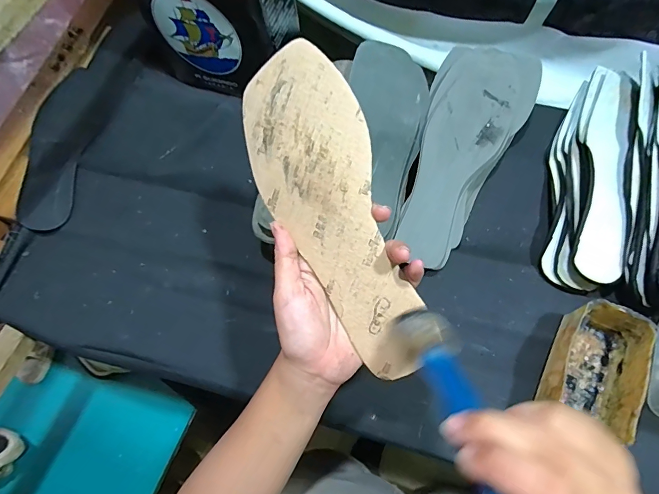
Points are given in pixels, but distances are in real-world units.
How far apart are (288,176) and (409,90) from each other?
0.261m

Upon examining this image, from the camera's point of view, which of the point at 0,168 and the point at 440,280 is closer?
the point at 440,280

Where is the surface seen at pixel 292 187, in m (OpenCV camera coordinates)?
(-0.024, -0.039, 0.277)

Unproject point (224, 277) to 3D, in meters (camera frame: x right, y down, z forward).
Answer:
(-0.123, 0.038, 0.477)

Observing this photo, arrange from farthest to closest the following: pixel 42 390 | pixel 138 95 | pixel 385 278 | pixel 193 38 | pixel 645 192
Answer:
pixel 42 390, pixel 138 95, pixel 193 38, pixel 645 192, pixel 385 278

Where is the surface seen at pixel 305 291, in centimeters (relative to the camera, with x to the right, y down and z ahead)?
(-1.5, 3.2, 26.9)

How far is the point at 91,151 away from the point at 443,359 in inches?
20.78

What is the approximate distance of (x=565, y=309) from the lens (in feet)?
1.330

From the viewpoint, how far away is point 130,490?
625mm

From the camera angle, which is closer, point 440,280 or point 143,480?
point 440,280

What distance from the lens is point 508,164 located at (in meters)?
0.495

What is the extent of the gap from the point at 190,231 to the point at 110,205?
0.363ft

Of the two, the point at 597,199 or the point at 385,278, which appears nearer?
the point at 385,278

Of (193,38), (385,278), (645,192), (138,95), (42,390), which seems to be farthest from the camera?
(42,390)

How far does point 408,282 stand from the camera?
268 millimetres

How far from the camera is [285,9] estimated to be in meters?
0.497

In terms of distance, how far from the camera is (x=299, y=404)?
0.921ft

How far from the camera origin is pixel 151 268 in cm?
48.6

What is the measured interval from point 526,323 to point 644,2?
1.660 feet

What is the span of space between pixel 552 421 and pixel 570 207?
36.6cm

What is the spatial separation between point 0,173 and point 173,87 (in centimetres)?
24.1

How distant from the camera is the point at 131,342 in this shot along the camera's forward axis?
445mm

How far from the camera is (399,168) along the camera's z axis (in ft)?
1.411
